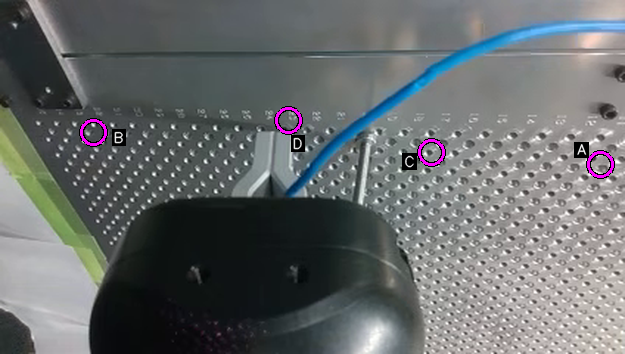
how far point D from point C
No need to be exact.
That's roughly 12 centimetres.

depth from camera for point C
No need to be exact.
It's 37 centimetres away.

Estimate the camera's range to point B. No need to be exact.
Estimated at 42 centimetres.

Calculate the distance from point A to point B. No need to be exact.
My estimate is 43 centimetres.

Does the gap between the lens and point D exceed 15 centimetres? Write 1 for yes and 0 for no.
1

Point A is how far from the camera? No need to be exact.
Estimated at 34 centimetres.

